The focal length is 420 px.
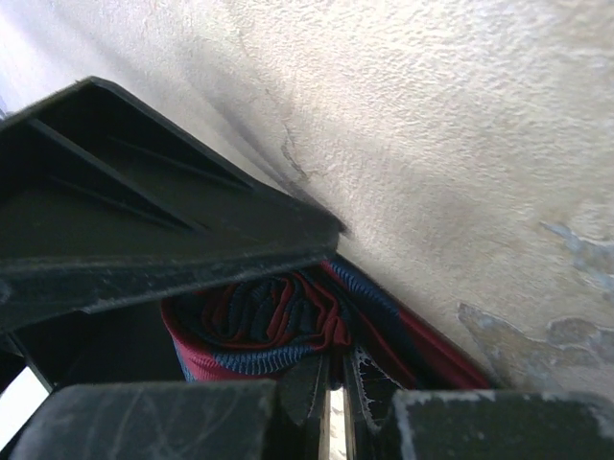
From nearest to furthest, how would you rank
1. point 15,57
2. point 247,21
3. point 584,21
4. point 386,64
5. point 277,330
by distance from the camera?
point 584,21 → point 386,64 → point 247,21 → point 277,330 → point 15,57

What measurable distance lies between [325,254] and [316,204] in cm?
1.8

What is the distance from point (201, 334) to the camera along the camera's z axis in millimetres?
143

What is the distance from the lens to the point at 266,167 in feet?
0.444

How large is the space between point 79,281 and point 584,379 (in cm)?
10.9

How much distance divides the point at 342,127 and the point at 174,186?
0.049 metres

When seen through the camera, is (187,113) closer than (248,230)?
No

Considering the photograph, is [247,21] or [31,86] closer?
[247,21]

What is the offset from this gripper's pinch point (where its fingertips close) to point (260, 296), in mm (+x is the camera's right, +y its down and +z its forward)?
(-27, -15, 3)

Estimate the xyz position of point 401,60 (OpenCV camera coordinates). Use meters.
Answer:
(0.018, -0.032, 0.076)

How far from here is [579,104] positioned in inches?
2.26

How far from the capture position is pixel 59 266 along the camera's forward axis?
0.284 feet

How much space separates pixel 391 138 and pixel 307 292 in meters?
0.070

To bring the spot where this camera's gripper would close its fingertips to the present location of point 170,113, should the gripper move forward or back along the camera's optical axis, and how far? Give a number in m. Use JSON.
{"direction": "forward", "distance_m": 0.022}

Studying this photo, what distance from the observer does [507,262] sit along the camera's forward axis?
0.272 ft

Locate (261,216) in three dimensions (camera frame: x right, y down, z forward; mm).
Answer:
(-12, -4, 114)

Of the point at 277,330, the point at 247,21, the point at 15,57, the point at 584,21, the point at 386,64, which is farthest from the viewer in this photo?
the point at 15,57

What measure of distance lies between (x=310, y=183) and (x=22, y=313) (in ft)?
0.242

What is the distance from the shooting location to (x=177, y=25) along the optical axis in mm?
128

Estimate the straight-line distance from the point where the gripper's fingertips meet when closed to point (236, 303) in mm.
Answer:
38

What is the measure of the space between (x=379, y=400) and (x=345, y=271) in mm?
52

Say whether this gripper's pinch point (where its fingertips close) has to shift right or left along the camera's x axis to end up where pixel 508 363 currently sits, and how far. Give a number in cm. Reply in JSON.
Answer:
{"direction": "right", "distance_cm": 4.0}

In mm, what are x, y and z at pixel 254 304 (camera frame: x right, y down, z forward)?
(-18, 26, 147)

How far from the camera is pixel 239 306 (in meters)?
0.148

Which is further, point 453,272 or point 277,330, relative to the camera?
point 277,330

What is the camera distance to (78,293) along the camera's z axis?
0.091 metres

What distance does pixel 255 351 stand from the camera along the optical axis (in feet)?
0.442
